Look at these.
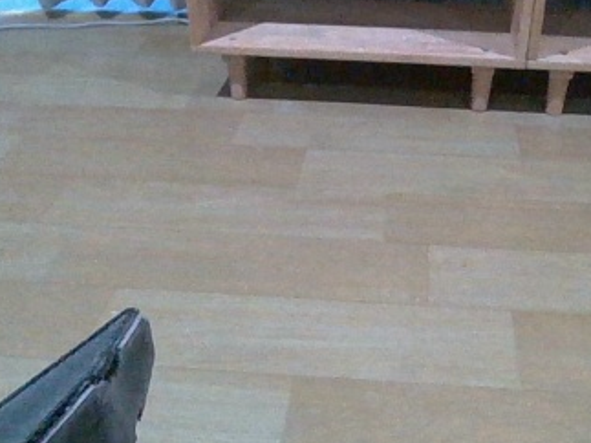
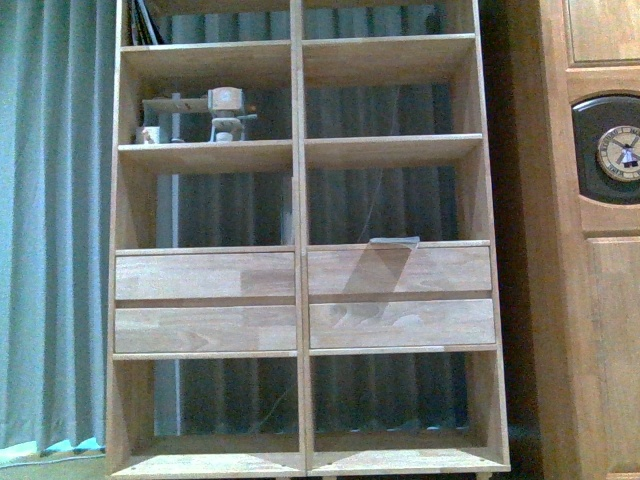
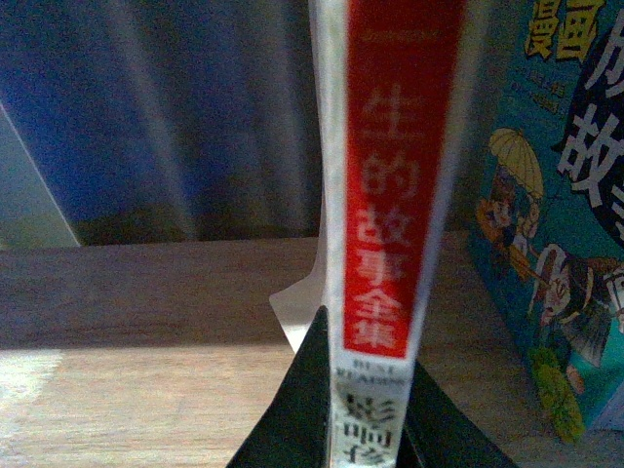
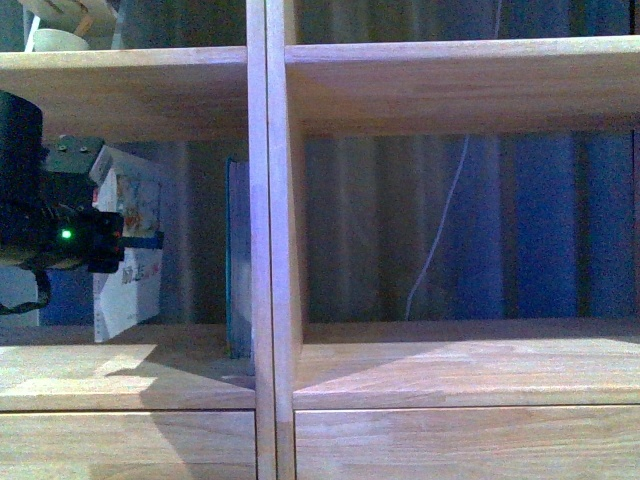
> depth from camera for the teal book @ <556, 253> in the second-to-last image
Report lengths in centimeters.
20.5
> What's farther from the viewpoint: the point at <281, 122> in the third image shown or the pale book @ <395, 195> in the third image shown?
point at <281, 122> in the third image shown
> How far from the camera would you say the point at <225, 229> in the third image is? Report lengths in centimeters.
46.3
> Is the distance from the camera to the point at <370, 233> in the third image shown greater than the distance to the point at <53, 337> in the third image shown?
no
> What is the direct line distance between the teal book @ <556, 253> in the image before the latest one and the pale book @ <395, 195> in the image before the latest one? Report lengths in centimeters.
19.9
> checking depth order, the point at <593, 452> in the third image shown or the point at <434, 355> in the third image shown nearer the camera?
point at <593, 452> in the third image shown
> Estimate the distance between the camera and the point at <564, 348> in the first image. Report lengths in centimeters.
80.4
